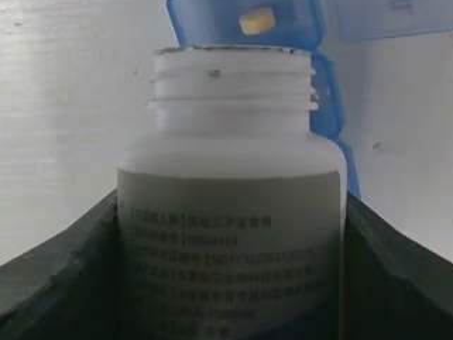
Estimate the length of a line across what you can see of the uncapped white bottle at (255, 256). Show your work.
Real size: about 4.5 cm
Edge pixels: (120, 256), (342, 256)
Apparent size = 342 - 120 = 222 px
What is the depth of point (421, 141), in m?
0.193
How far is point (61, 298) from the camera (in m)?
0.081
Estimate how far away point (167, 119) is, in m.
0.111
